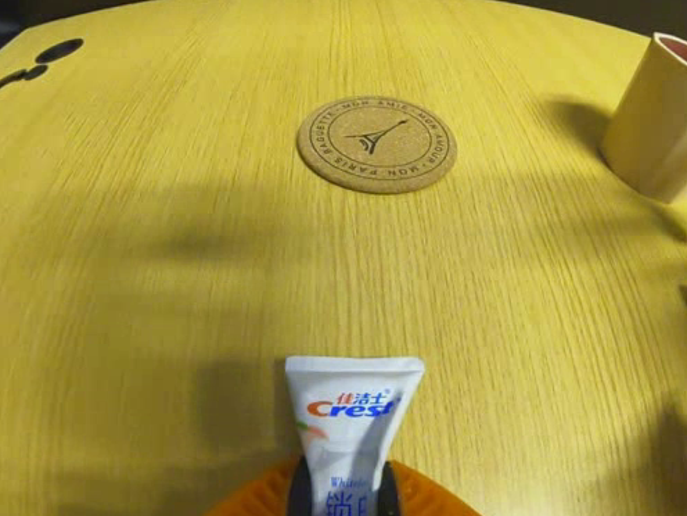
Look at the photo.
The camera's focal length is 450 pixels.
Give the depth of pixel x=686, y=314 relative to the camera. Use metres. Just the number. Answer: 0.178
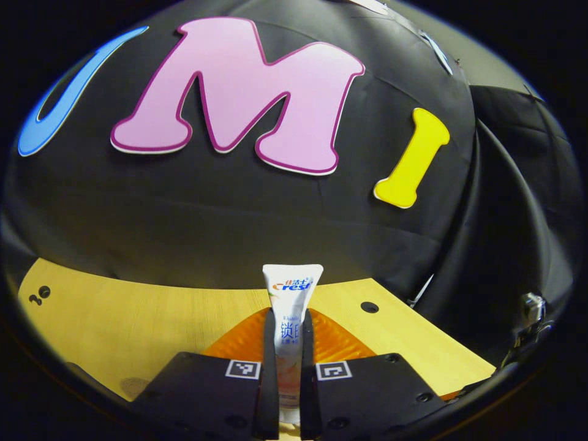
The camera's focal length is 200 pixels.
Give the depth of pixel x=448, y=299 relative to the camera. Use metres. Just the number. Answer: 0.589
